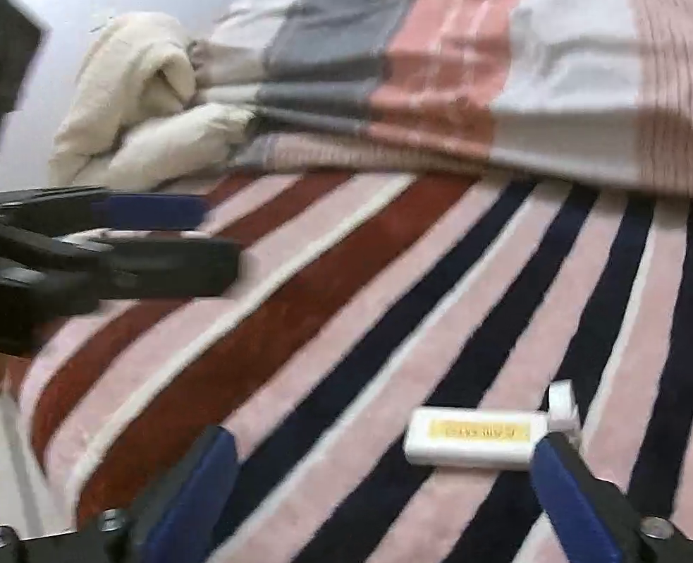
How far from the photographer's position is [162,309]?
1.336 ft

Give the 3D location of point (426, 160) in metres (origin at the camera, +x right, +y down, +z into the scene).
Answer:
(0.096, -0.148, 0.510)

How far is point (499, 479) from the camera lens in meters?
0.213

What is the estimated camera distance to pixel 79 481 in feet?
0.883

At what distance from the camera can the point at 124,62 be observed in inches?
23.33

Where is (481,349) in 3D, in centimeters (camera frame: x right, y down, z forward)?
(9.4, 4.7, 29.1)

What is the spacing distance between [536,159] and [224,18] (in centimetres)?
59.6

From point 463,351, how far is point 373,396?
0.231 feet

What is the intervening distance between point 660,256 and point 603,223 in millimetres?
74

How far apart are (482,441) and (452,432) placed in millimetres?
19

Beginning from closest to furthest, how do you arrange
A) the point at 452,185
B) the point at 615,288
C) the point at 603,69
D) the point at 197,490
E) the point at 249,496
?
the point at 197,490, the point at 249,496, the point at 615,288, the point at 603,69, the point at 452,185

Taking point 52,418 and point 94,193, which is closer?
point 94,193

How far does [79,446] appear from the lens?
0.294m

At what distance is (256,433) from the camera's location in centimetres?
27.2

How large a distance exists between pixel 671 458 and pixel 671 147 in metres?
0.306

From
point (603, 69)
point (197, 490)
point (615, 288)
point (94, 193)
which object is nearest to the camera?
point (197, 490)

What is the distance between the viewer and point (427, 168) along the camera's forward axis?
51.7cm

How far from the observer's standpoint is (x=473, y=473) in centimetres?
22.1

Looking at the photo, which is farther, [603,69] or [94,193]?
[603,69]

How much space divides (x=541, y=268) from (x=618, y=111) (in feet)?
0.627

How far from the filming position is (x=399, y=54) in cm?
49.4

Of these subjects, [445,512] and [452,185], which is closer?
[445,512]

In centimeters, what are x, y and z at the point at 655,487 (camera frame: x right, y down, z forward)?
(17.2, 11.3, 17.7)
